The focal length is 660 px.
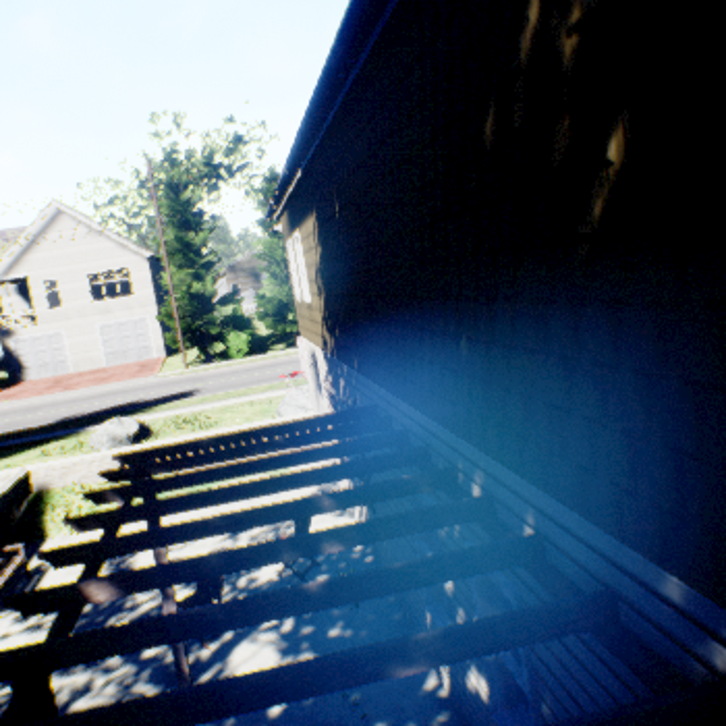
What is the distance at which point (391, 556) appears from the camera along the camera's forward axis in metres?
10.1

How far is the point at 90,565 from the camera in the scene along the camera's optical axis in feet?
17.2

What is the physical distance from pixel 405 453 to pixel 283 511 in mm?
1506

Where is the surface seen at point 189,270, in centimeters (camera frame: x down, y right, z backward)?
(-535, -1005, -3742)

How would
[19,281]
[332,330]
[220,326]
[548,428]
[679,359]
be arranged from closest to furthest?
[679,359] → [548,428] → [332,330] → [220,326] → [19,281]

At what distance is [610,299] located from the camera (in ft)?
9.76

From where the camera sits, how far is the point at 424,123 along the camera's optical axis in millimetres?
4908

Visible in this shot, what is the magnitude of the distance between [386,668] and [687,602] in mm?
1368

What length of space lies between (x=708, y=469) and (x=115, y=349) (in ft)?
145

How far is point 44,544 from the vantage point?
49.3 feet

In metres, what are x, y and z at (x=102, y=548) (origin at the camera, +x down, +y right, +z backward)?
(1.49, -2.11, -5.29)

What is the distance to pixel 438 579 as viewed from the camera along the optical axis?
4.14 metres

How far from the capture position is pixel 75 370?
42650 mm

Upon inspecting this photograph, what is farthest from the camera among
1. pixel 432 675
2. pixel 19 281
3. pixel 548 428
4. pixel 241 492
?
pixel 19 281

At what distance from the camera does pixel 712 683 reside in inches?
107

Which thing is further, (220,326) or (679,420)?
(220,326)

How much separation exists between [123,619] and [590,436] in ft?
32.3

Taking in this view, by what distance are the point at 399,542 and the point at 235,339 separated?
99.2 feet

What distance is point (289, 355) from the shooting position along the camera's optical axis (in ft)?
118

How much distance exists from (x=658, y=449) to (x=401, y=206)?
366 centimetres

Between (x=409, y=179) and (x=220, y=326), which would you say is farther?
(x=220, y=326)

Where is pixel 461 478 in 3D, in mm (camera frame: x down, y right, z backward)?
(961, 812, -5726)
